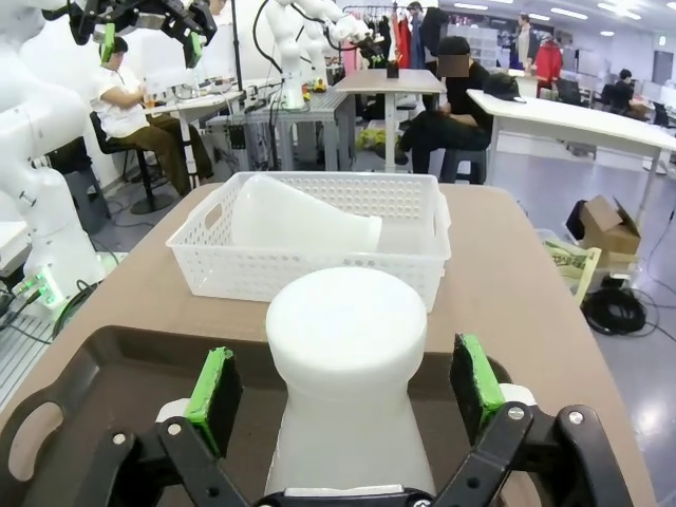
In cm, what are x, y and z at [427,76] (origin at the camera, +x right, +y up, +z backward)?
(60.2, 125.4, -233.7)

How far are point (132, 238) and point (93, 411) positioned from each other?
232.4 cm

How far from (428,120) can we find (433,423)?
2.32 meters

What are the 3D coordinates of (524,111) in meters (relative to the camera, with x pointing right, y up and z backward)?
(0.792, 0.640, -1.410)

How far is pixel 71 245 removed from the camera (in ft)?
1.99

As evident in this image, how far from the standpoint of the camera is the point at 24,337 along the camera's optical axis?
0.54 meters

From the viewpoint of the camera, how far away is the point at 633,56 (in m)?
3.71

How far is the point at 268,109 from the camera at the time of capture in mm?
2028

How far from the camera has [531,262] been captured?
0.45m

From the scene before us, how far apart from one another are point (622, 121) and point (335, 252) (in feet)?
6.63

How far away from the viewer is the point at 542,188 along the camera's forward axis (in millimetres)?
2832

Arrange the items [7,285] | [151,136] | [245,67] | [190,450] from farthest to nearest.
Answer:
[245,67]
[151,136]
[7,285]
[190,450]

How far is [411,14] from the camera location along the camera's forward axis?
10.125 feet

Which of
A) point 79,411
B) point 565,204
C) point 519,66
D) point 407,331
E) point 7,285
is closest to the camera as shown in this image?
point 407,331

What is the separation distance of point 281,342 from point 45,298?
29.13 inches

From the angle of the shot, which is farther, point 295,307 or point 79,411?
point 79,411

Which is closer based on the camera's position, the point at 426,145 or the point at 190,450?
the point at 190,450

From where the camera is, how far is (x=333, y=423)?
0.392 feet

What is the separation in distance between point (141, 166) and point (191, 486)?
3036 mm

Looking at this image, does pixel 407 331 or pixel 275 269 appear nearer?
pixel 407 331

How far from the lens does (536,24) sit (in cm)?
419.4

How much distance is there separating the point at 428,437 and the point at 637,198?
3.72m

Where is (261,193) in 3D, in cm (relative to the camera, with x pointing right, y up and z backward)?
(-9.0, 8.0, -43.9)
